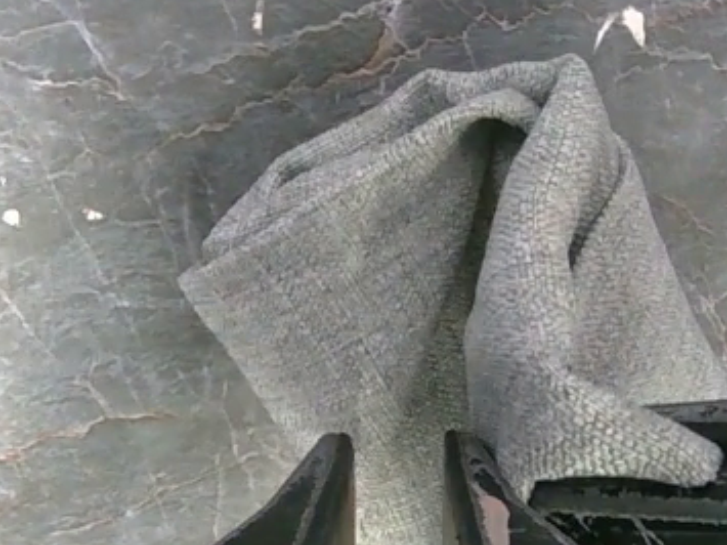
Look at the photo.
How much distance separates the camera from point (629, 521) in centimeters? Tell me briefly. It's 10.4cm away.
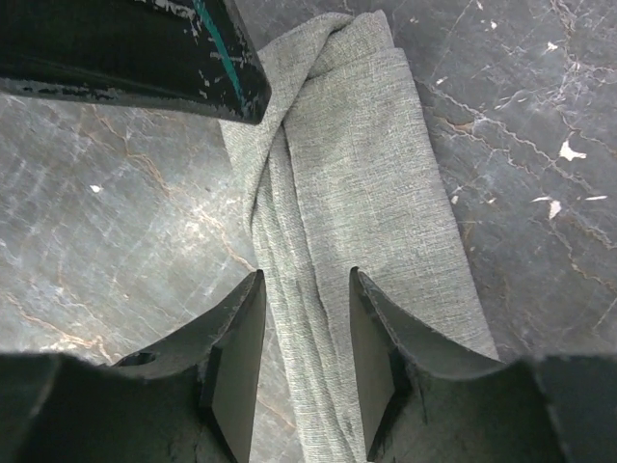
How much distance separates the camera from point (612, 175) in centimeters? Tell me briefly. It's 17.6cm away.
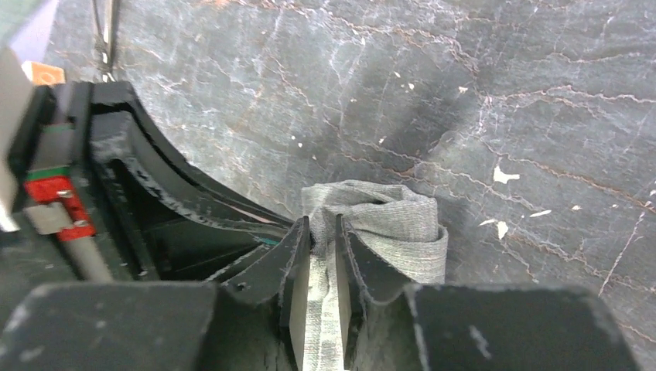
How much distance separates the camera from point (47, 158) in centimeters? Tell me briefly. It's 8.3cm away.
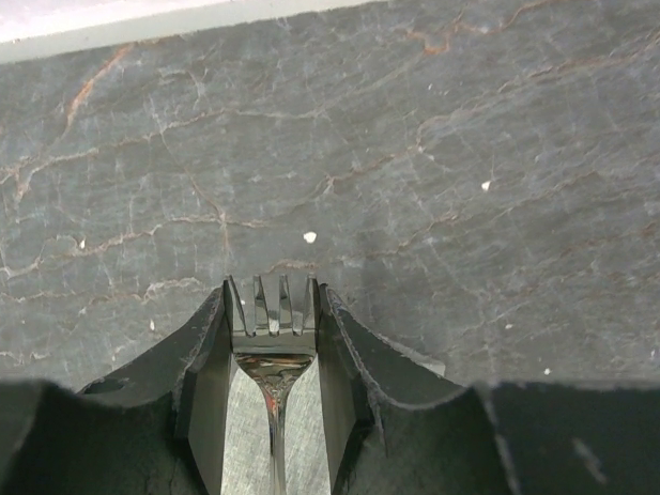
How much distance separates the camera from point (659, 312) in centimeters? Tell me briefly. It's 22.7cm away.
